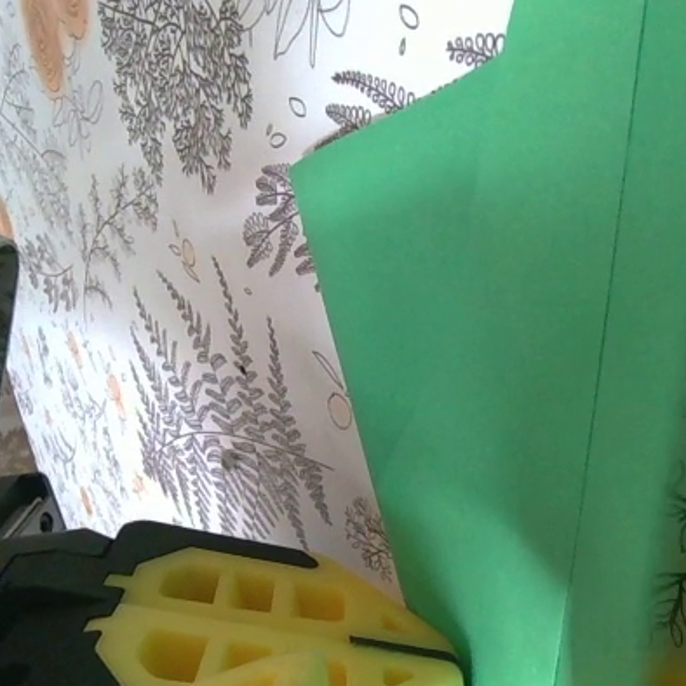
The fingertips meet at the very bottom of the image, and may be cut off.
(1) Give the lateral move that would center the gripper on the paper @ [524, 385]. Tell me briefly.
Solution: For the paper @ [524, 385]: 1.0 cm right.
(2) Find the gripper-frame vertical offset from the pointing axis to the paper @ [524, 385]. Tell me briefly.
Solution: Move the gripper 3.6 cm up.
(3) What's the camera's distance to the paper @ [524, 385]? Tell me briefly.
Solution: 9.4 cm or so.
